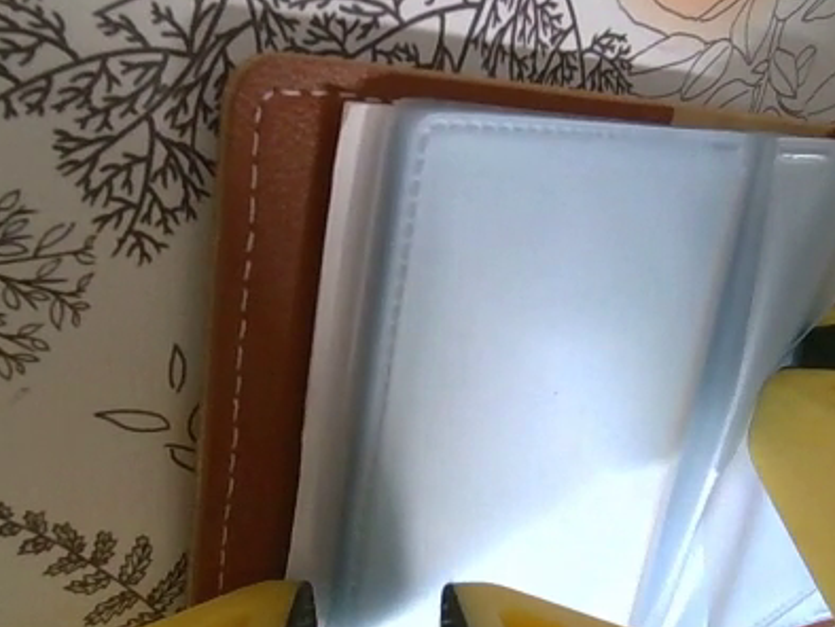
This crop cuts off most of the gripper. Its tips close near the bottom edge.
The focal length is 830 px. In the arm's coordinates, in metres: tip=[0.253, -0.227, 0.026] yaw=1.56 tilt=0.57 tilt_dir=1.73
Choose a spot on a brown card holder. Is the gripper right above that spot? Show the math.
Brown card holder: pixel (287, 98)
Where the gripper would land: (360, 599)
Offset right in the image ≈ -0.006 m
Offset up in the image ≈ 0.058 m
Image right, in the arm's axes = (cos(yaw), sin(yaw)) = (cos(1.56), sin(1.56)) = (0.011, 1.000)
Image up, in the arm's axes = (-sin(yaw), cos(yaw)) = (-1.000, 0.011)
Move = offset right × image right + offset up × image up = -0.006 × (0.011, 1.000) + 0.058 × (-1.000, 0.011) = (-0.058, -0.005) m
Goal = tip + move = (0.253, -0.227) + (-0.058, -0.005) = (0.195, -0.232) m
Distance to move = √((-0.058)² + (-0.005)²) = 0.058 m
Lined up (within 0.02 m)? 0.058 ≥ 0.02, so no
